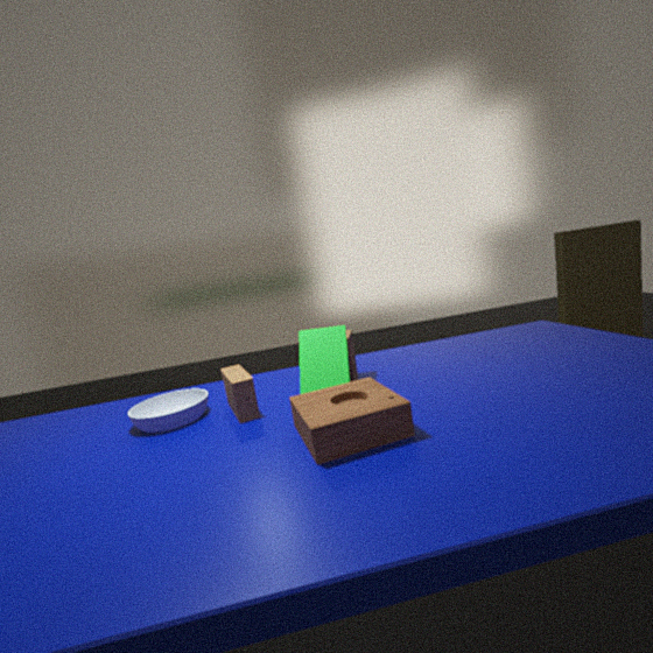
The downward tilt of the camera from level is 9°.
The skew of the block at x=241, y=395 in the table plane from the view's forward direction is 22°.
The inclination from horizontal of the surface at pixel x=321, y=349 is 57°.
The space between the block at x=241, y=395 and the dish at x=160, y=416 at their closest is 1 inch.
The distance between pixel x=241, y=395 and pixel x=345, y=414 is 7 inches.
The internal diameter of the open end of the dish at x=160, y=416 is 4 inches.
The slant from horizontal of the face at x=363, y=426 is 90°.
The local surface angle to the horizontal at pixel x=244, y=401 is 90°.
